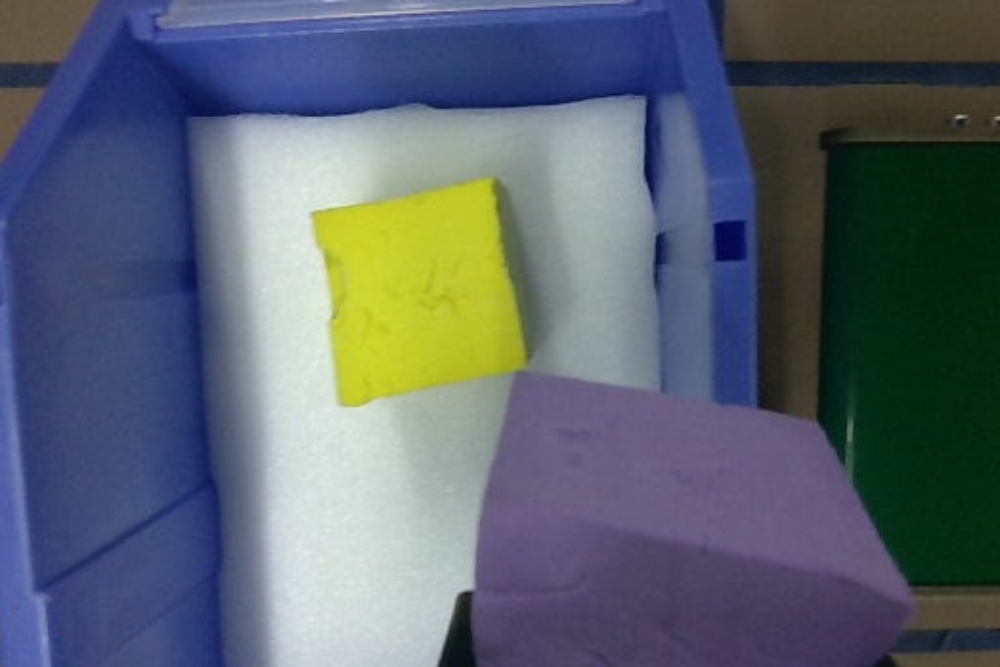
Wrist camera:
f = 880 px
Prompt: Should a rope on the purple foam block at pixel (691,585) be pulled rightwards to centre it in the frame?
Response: No

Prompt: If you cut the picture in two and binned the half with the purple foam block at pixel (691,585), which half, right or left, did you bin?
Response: Right

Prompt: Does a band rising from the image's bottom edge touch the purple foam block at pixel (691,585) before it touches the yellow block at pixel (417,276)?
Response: Yes

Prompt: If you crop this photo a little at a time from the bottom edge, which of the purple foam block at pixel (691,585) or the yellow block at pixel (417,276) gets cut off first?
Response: The purple foam block

